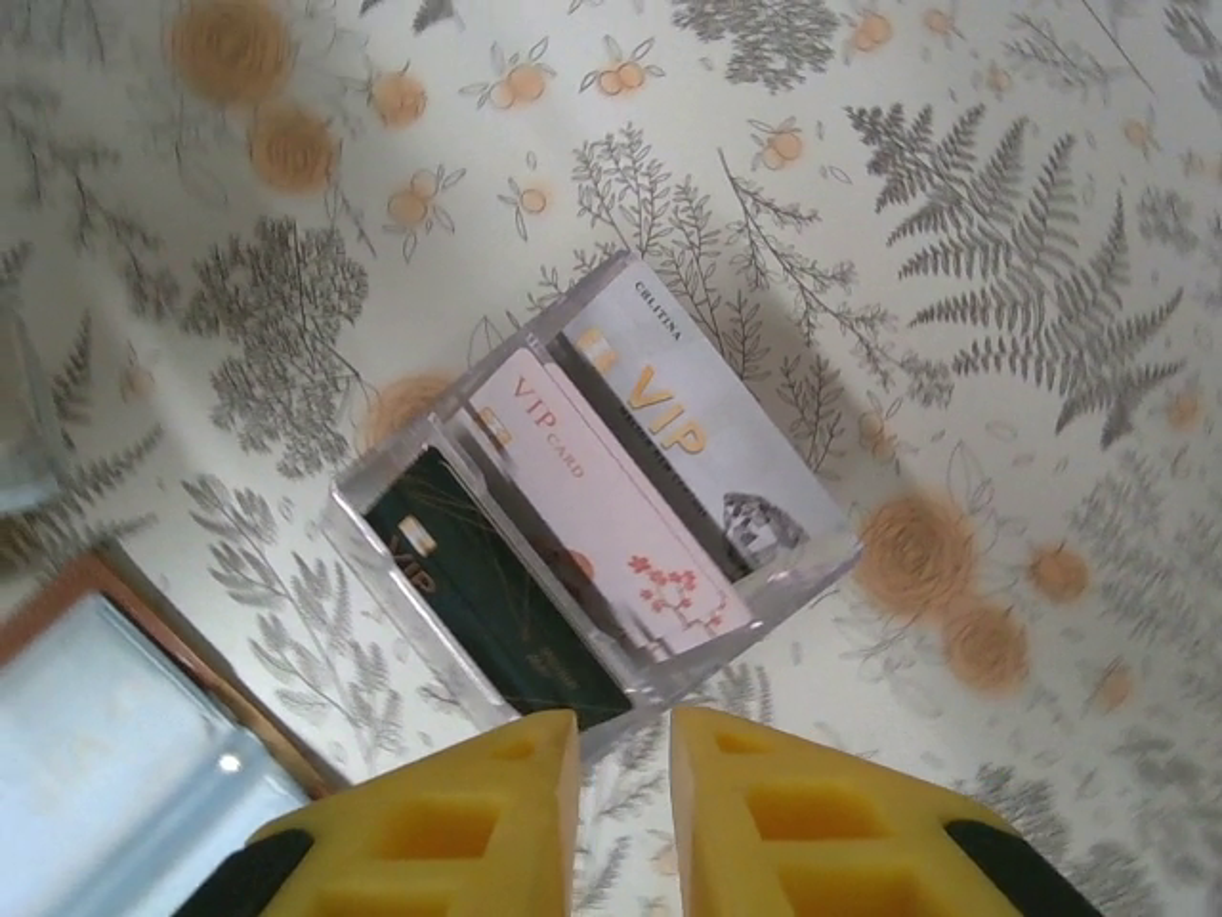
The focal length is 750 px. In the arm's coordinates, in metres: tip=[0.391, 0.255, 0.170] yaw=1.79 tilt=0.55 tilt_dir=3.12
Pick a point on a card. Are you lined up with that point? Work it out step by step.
Card: at (548, 444)
Where the gripper would land: (564, 629)
Gap right in the picture ≈ -0.003 m
Gap up in the picture ≈ 0.050 m
Picture right, in the arm's axes = (cos(yaw), sin(yaw)) = (cos(1.79), sin(1.79)) = (-0.217, 0.976)
Picture up, in the arm's axes = (-sin(yaw), cos(yaw)) = (-0.976, -0.217)
Move = gap right × picture right + gap up × picture up = -0.003 × (-0.217, 0.976) + 0.050 × (-0.976, -0.217) = (-0.048, -0.014) m
Target = tip + move = (0.391, 0.255) + (-0.048, -0.014) = (0.343, 0.241) m
Distance to move = √((-0.048)² + (-0.014)²) = 0.050 m
Lined up (within 0.02 m)? 0.050 ≥ 0.02, so no
